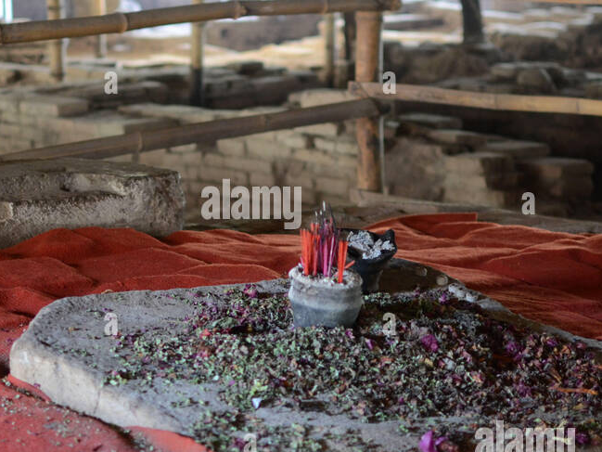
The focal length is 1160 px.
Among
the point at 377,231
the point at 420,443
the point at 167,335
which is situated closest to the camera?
the point at 420,443

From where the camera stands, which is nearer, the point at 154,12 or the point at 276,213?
the point at 154,12

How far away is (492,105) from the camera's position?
6.18 m

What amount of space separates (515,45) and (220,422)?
40.6 ft

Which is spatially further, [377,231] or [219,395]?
[377,231]

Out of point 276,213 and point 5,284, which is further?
point 276,213

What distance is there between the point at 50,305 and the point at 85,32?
2.43 metres

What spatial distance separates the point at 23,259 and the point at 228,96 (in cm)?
784

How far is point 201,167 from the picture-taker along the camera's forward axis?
9898mm

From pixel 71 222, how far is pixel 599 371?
250 centimetres

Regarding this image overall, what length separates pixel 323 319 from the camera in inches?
130

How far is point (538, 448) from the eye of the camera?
2.77 meters

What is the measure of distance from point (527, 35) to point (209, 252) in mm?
10702

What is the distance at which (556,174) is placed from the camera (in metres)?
8.90

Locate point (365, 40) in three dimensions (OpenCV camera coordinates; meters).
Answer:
(0.35, -1.02, 6.42)

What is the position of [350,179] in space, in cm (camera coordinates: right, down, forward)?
(38, -36, 915)

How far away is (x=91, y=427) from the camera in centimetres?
290

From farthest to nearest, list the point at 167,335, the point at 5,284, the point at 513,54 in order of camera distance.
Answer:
the point at 513,54, the point at 5,284, the point at 167,335

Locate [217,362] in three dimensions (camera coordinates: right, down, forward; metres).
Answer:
(-0.23, 0.37, 3.18)

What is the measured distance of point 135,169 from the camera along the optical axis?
5.24 metres

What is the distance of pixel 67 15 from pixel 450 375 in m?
21.8

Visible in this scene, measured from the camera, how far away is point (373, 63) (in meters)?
6.46

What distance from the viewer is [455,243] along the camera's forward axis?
5.13 m
